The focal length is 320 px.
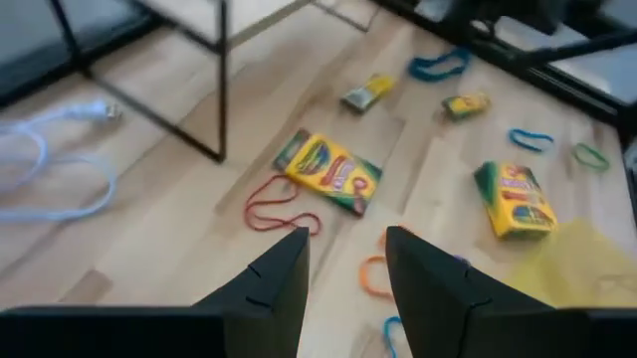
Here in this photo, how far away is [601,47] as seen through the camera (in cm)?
54.8

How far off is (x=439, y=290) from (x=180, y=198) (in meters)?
0.295

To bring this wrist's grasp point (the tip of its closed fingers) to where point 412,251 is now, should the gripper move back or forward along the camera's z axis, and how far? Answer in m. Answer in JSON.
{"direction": "back", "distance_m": 0.024}

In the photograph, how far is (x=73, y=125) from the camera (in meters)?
0.329

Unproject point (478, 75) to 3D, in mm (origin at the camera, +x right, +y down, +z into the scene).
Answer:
(289, -197, 590)

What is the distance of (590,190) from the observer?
48.1 cm

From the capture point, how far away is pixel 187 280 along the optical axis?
0.907 feet

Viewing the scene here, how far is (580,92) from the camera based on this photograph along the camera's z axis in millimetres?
614

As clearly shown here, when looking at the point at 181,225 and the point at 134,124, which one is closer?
the point at 181,225

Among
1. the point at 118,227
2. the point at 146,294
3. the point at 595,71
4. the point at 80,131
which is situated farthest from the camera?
the point at 595,71

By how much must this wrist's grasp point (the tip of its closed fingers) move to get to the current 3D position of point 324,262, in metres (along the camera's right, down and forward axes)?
(-0.006, 0.059, 0.206)

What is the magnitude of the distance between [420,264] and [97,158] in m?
0.345

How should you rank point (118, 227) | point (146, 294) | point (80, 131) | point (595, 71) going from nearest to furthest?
point (146, 294), point (118, 227), point (80, 131), point (595, 71)

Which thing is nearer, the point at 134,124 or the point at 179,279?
the point at 179,279

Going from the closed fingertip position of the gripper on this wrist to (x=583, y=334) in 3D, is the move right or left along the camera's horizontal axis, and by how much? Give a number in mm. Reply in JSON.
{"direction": "right", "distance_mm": 21}

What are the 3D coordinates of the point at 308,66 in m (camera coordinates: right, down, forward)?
(-0.020, -0.174, 0.482)

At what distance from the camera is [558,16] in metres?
0.380

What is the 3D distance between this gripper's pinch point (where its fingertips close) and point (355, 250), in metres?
0.229

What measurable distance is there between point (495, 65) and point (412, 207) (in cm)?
42.4

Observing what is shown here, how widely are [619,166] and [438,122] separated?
0.336 metres

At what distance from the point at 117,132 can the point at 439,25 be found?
0.587 meters

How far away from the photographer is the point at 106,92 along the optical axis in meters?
0.363

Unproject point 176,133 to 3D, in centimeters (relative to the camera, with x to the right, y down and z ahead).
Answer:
(-16.1, -5.4, 35.7)

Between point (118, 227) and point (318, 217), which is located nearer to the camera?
point (118, 227)

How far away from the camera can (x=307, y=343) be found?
272 mm

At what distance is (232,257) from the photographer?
29.7 centimetres

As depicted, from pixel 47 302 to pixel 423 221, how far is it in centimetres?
35.5
